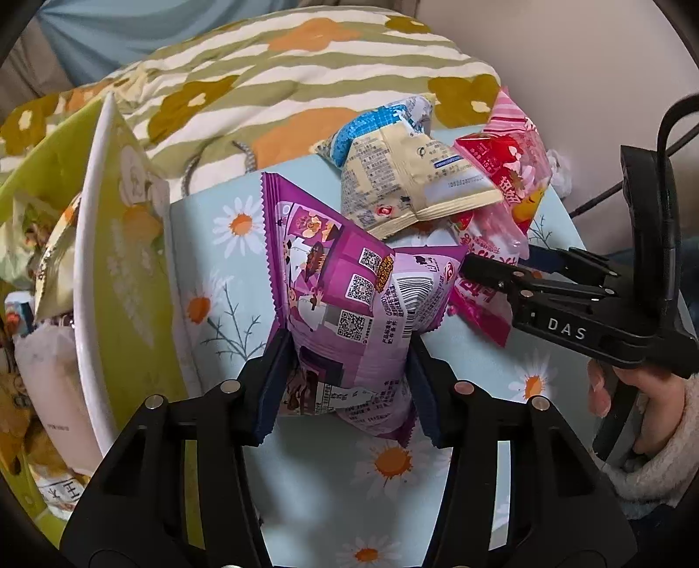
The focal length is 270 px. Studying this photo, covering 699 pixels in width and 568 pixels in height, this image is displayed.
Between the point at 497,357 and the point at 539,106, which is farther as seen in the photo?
the point at 539,106

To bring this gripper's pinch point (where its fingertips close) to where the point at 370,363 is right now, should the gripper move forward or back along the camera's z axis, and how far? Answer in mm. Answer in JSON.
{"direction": "back", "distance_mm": 24}

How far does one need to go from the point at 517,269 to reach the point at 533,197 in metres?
0.091

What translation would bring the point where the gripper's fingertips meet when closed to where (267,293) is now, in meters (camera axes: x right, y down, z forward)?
(-0.058, -0.018, 0.057)

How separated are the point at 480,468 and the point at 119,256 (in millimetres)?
162

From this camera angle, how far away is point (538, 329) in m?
0.103

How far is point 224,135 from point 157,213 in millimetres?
386

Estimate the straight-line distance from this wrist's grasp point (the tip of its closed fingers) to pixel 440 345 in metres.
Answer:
0.090

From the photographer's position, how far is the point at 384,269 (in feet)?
0.353

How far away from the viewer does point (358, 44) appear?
1.893 ft

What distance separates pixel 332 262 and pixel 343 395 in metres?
0.060

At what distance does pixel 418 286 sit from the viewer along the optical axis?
4.23 inches

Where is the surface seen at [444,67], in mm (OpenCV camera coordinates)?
(275, -576, 571)

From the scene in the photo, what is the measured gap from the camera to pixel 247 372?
0.082 metres

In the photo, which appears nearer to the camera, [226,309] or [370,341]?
[370,341]

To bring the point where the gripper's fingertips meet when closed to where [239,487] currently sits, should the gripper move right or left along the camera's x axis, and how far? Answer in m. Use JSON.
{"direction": "left", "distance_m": 0.023}

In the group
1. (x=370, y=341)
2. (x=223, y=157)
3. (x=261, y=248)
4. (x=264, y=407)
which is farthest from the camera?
(x=223, y=157)

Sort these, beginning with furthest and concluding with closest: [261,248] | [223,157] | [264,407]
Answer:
[223,157] > [261,248] > [264,407]

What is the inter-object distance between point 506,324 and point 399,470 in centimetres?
13.3

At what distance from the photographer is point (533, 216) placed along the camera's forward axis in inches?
7.56

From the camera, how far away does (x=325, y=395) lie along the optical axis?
4.42 inches

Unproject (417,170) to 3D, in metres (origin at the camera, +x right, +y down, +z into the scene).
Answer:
(0.044, -0.062, 0.157)

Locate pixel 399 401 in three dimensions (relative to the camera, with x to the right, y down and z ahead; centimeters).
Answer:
(2.6, 6.7, 12.3)

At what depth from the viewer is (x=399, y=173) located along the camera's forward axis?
0.528 ft

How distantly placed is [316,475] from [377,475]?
43 millimetres

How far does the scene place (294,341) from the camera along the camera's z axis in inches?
4.41

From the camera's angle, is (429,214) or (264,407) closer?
(264,407)
